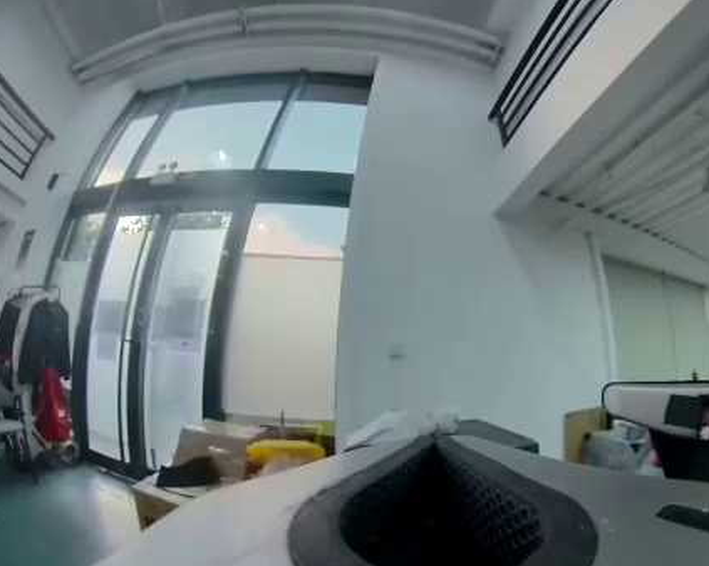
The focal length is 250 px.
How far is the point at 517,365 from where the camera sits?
149.5 cm

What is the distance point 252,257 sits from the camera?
2135 millimetres

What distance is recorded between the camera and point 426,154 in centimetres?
203.8

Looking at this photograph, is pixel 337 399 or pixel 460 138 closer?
pixel 337 399

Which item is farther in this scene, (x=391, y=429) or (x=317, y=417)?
(x=317, y=417)

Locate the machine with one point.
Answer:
(498, 436)

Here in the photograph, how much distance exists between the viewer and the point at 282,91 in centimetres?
275.0

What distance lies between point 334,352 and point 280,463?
887 mm

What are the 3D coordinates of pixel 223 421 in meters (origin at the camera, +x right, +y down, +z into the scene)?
(-1.024, 0.983, 1.736)

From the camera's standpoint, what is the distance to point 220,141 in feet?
8.213

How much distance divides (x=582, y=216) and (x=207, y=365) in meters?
3.509

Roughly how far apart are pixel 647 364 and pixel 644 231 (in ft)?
5.305

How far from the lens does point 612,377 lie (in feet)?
4.519

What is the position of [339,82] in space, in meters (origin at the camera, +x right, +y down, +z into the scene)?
(-0.311, -2.443, 2.815)

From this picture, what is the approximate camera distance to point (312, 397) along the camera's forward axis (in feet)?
5.860

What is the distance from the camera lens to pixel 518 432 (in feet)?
4.419

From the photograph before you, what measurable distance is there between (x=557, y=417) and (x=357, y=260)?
1930 mm

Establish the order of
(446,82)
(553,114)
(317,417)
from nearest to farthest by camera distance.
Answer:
1. (553,114)
2. (317,417)
3. (446,82)
